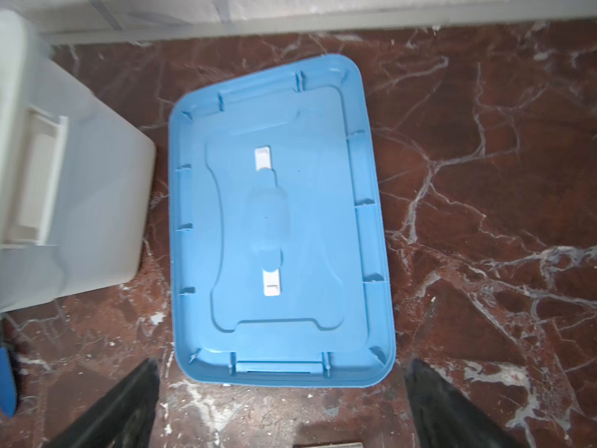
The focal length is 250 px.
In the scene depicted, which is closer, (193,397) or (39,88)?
(39,88)

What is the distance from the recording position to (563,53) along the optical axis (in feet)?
0.888

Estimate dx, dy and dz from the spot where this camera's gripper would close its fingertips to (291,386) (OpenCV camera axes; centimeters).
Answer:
(0.0, 10.7, 16.8)

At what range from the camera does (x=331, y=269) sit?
27.9 cm

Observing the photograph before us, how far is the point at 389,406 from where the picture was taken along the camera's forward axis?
260 mm

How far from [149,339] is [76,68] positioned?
42.5cm

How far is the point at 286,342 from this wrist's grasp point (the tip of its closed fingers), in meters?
0.198

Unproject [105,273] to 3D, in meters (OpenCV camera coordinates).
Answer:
(-0.219, 0.052, 0.270)

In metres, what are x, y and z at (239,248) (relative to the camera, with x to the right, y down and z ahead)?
(-0.072, 0.027, 0.299)

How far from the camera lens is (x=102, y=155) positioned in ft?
0.808

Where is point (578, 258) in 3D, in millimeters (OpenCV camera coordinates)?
(252, 29, 249)

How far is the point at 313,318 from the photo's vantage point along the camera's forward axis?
277 mm

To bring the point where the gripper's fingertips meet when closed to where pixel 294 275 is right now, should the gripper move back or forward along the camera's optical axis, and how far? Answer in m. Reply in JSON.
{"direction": "forward", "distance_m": 0.192}

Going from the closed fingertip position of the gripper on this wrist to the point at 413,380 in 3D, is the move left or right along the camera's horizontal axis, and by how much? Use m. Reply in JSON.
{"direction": "right", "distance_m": 0.048}

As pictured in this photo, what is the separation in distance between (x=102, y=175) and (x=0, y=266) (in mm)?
113

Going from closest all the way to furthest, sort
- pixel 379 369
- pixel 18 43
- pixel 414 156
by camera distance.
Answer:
1. pixel 18 43
2. pixel 379 369
3. pixel 414 156

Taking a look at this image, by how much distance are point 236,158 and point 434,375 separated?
286 millimetres

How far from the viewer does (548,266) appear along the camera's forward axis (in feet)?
0.828

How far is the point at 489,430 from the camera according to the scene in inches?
2.55

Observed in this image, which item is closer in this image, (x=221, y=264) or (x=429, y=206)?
(x=429, y=206)

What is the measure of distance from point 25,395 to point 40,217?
0.358 m

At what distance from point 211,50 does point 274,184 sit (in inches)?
8.37

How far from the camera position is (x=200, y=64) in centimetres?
34.7

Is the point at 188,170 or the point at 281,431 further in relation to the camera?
the point at 188,170

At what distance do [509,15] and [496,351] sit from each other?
32.0 cm

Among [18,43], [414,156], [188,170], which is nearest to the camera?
[18,43]

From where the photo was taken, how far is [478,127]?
0.905 ft
